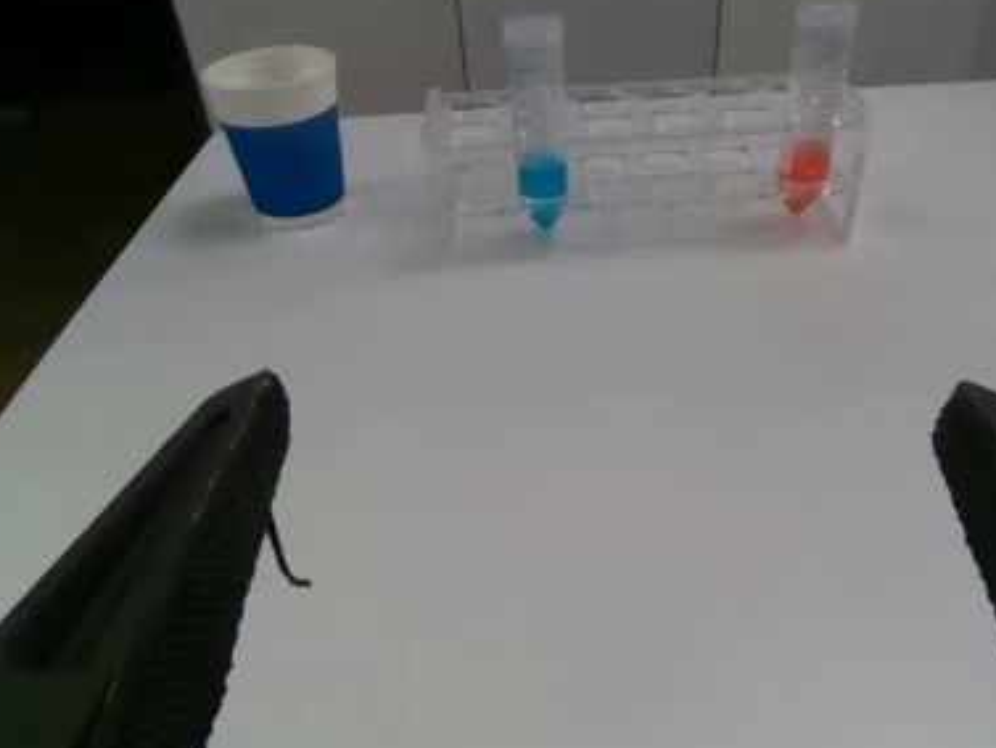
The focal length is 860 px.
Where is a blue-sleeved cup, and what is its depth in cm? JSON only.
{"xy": [278, 149], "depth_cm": 49.9}
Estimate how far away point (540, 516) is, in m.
0.339
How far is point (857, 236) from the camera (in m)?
0.490
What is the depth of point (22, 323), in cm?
194.6
